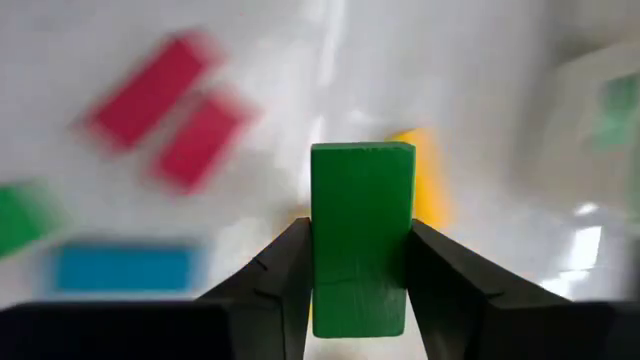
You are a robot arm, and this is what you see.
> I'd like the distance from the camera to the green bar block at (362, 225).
It's roughly 9.3 centimetres from the lens.
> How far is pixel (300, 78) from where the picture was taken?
21.1 centimetres.
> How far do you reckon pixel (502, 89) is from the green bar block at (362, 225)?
23.8 centimetres or so.
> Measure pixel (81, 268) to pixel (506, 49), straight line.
Roughly 33.2 centimetres.
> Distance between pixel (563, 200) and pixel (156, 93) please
I get 28.4 centimetres.
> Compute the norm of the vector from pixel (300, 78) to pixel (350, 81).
approx 3.5 centimetres
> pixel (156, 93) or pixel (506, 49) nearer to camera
Pixel (156, 93), I think.
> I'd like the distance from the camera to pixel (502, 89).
Close to 26.6 centimetres.
